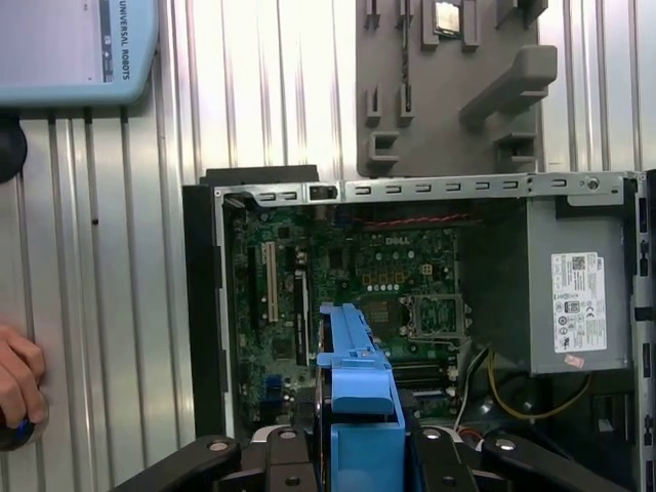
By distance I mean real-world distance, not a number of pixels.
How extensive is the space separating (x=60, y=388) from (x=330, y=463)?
460 mm

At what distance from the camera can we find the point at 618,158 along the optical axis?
0.478 m

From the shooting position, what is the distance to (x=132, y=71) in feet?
1.371

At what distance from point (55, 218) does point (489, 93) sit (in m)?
0.483

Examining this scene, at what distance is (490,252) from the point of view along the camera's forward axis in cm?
38.0

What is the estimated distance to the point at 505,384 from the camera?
18.35 inches

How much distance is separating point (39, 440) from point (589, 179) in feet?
1.996

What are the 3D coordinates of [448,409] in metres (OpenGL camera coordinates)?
(0.139, -0.179, -0.459)

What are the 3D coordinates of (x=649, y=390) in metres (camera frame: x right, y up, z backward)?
(0.249, -0.106, -0.309)

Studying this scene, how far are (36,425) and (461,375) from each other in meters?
0.476

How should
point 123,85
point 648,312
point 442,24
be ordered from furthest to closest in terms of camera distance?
1. point 442,24
2. point 123,85
3. point 648,312

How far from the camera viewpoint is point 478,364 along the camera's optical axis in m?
0.449

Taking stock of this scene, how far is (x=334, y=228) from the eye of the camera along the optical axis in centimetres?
44.7

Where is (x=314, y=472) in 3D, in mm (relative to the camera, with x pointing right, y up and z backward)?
(-3, -52, -95)

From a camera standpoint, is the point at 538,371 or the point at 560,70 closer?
the point at 538,371

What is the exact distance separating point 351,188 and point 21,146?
397 millimetres

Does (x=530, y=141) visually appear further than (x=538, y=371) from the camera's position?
Yes

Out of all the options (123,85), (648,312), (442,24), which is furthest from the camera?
(442,24)

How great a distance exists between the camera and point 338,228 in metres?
0.447

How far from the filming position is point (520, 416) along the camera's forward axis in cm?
41.7

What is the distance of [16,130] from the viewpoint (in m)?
0.447

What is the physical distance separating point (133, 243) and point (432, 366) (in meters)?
0.364

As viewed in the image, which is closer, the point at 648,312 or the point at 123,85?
the point at 648,312
